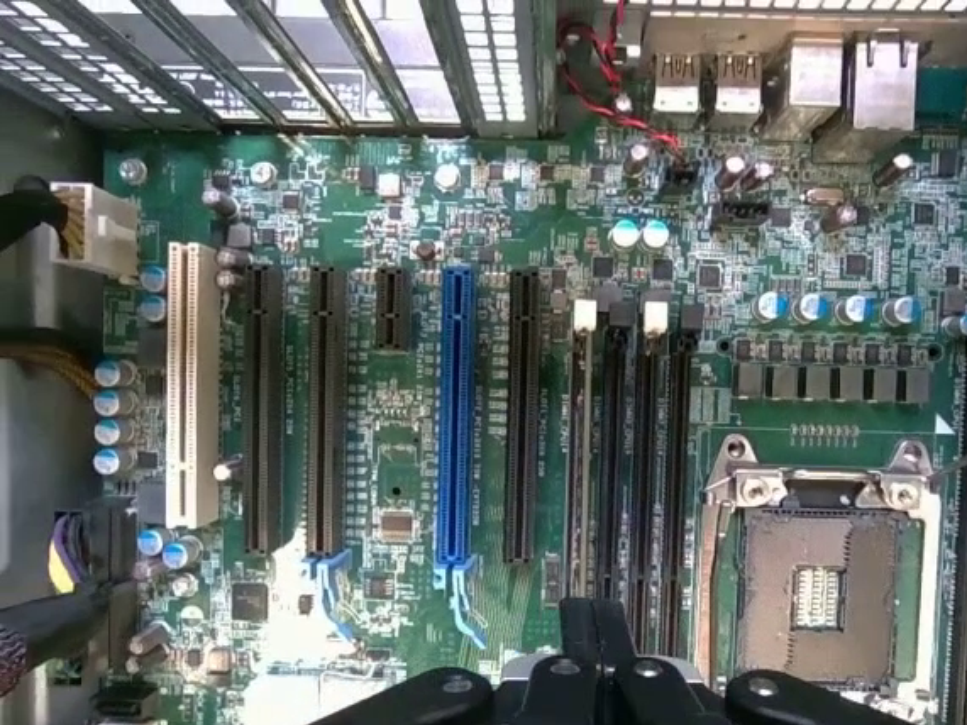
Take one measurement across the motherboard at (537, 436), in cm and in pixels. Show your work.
Actual span ≈ 26.9 cm
Edge pixels: (103, 461), (960, 413)
Apparent span = √((960 − 103)² + (461 − 413)²) = 858 px
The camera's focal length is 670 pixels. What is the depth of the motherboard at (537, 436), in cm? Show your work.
Depth = focal length × actual span / apparent span = 670 × 26.9 / 858 = 21.0 cm
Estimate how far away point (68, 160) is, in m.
0.202
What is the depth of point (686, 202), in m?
0.209
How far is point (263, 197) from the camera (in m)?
0.211
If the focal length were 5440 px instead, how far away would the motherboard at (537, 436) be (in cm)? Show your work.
Depth = focal length × actual span / apparent span = 5440 × 26.9 / 858 = 170.6 cm
